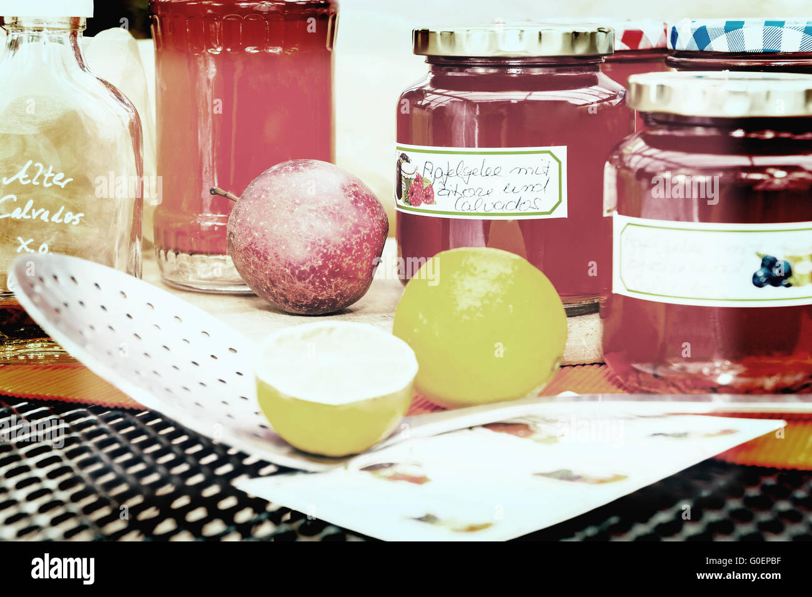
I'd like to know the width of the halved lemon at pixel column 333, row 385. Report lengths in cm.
4.8 cm

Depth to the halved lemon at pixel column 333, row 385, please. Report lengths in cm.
Depth: 45.4 cm.

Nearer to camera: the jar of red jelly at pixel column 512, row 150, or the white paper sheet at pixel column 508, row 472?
The closer one is the white paper sheet.

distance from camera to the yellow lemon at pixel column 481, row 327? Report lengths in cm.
Estimated at 47.9 cm.

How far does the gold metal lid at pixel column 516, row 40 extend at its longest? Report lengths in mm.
Probably 72 mm.

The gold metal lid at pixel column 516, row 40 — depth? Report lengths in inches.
20.8 in.

